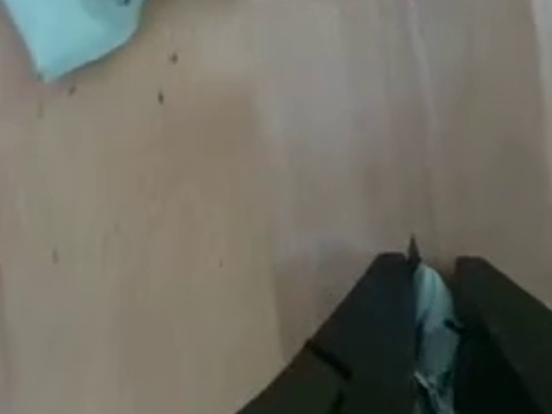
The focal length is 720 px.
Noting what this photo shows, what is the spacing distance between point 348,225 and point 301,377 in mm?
42

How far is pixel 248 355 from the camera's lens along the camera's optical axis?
113mm

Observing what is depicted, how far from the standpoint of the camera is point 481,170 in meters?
0.10

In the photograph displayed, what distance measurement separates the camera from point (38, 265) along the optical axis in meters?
0.12

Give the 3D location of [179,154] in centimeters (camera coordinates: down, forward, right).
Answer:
(-0.8, 11.2, -1.4)

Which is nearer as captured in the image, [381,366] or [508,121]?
[381,366]

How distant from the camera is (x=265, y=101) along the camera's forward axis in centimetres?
10.9

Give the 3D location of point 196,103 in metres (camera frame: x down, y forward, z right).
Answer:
(-0.016, 0.111, -0.011)

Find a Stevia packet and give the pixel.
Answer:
(430, 359)

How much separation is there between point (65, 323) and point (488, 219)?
6.6cm

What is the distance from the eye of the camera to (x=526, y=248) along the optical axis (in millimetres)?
104

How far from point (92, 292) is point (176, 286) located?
0.01 meters

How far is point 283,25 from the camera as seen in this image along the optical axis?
107 mm

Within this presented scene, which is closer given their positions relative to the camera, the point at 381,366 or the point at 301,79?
the point at 381,366

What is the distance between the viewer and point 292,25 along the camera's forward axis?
0.11 meters

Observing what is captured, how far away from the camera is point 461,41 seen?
10.3 centimetres
